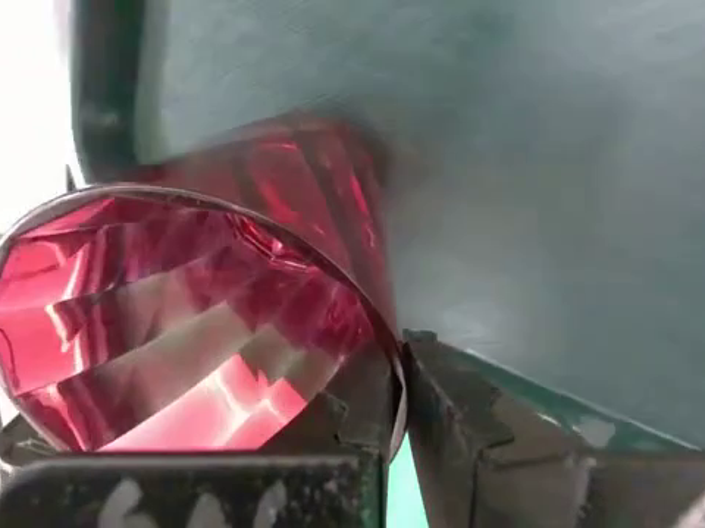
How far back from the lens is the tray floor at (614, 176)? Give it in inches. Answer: 7.1
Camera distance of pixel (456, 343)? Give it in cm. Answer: 23.3
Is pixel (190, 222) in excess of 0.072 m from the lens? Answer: Yes.
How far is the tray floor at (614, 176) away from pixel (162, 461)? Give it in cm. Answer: 19.2
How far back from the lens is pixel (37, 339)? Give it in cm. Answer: 11.8
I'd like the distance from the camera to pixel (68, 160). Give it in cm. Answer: 24.2
